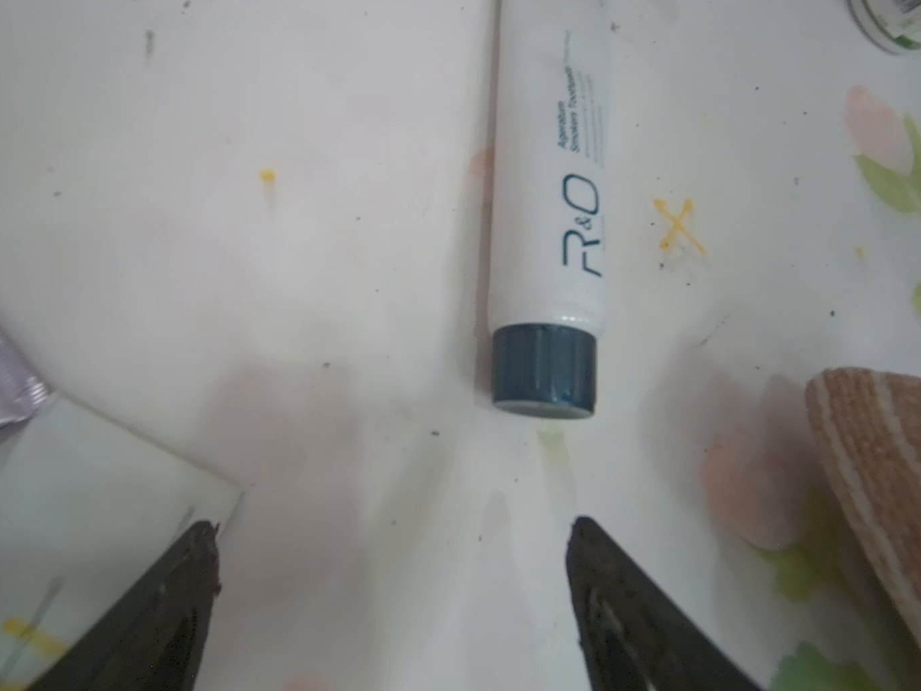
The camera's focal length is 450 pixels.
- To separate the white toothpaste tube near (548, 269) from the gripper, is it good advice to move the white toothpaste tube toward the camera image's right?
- yes
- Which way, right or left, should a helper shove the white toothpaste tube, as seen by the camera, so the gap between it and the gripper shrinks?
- left
